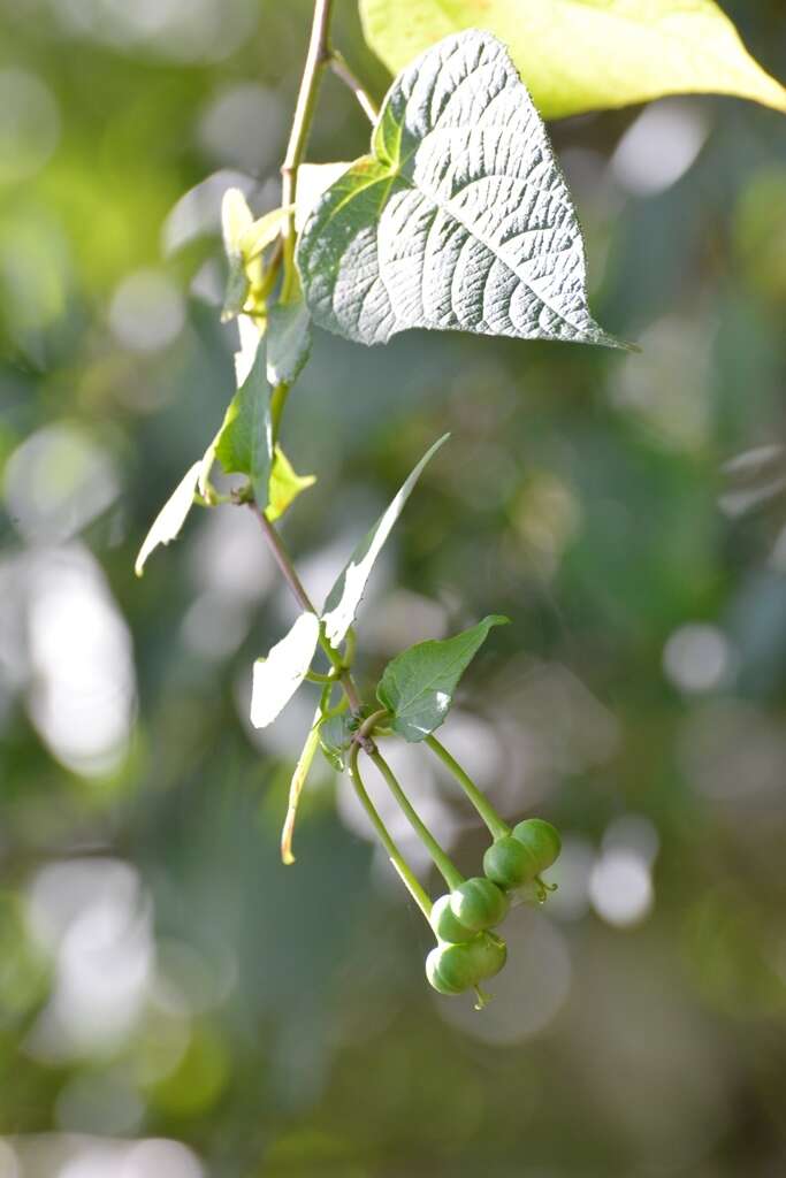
Give me the direct distance from the green leaf seen at (450, 213) to the cluster of green berry seen at (487, 907). (Unit: inches)
Answer:
About 4.1 inches.
Does the green leaf seen at (450, 213) measure less than 2.2 inches from side to side? Reply YES or NO.
Answer:
YES.
From the image, estimate how long the round unripe fruit seen at (464, 964) really is. (Unit: inches)
Answer:
About 0.5 inches.
Guess the length of the cluster of green berry seen at (487, 907). (Unit: inches)
Answer:
About 1.2 inches.
